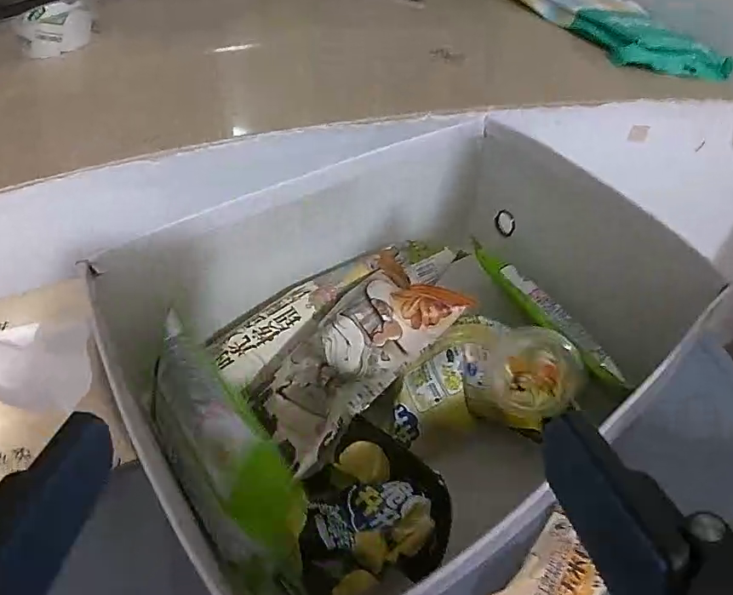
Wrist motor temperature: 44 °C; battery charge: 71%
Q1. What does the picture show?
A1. An open white box holding several snack packages, seen between two dark gripper fingers.

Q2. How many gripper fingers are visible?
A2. Two fingers

Q3. Please report the distance between the lens and the white box @ (604,229). (in cm)
A3. 31.2 cm.

Q4. From the camera, how far is the green pack @ (222,459), in cm?
A4. 18.7 cm.

Q5. the spot at (332,263) further than 19 cm from cam
A5. Yep.

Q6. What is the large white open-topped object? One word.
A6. Box

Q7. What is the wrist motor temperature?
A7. 44 °C

Q8. What's the z-distance of the point @ (552,582) from the camera, in cm?
A8. 23.1 cm.

